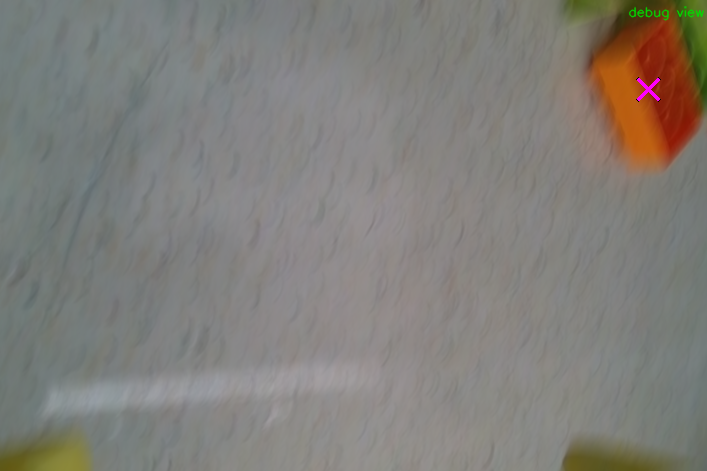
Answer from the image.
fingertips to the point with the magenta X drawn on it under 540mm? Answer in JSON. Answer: {"result": true}
